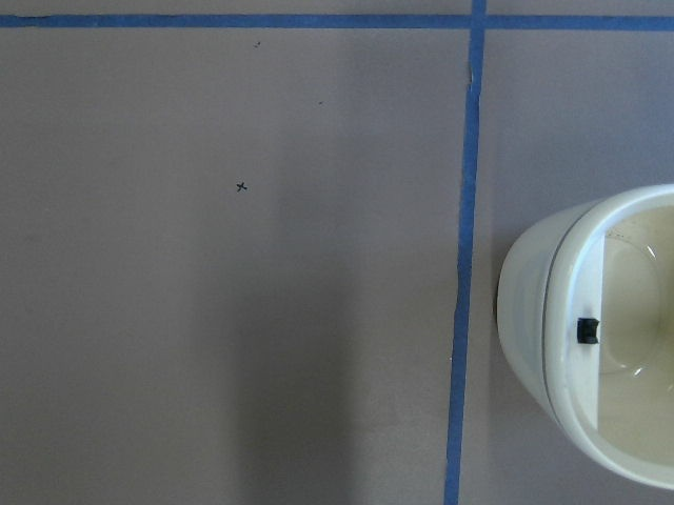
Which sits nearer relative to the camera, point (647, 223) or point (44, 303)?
point (647, 223)

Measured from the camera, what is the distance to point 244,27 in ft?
1.20

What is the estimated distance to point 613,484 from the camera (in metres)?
0.35

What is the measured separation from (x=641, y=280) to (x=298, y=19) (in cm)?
31.1

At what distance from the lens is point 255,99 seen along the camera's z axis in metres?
0.37

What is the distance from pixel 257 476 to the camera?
0.37 m

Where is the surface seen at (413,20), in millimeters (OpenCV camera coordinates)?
(55, -168, 355)

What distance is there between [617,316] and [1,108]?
1.613 ft

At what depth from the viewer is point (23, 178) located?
15.07 inches

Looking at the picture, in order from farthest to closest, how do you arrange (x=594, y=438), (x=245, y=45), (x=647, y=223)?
(x=245, y=45)
(x=647, y=223)
(x=594, y=438)

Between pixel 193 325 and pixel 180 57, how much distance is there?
20.5 cm

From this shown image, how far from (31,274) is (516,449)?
393 mm

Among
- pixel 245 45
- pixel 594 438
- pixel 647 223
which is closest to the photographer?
pixel 594 438

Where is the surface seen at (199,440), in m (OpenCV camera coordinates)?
(-0.106, 0.145, 0.372)

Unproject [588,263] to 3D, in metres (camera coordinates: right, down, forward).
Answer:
(0.112, 0.006, 0.219)

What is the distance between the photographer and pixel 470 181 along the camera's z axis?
0.35 meters

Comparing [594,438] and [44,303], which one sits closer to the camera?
[594,438]

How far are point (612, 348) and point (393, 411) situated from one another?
0.16m

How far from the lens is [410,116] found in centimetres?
35.6

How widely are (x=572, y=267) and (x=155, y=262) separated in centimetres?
29.1

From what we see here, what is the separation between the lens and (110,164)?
37.6 cm

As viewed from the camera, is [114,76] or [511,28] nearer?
[511,28]

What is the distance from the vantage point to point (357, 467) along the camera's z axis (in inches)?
14.24
